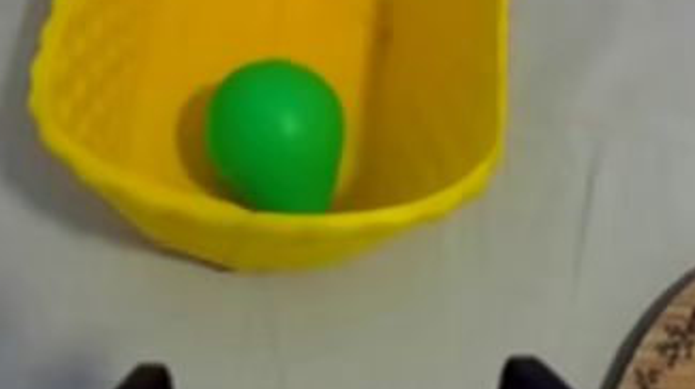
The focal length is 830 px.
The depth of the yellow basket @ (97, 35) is thirty-six centimetres.
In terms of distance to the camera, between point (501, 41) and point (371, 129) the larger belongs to point (371, 129).
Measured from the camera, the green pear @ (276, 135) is thirty-eight centimetres away.
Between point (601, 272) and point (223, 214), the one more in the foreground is point (223, 214).
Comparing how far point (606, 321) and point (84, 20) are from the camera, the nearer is point (84, 20).
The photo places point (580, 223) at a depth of forty-six centimetres.
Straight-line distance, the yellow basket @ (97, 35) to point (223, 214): thirteen centimetres.
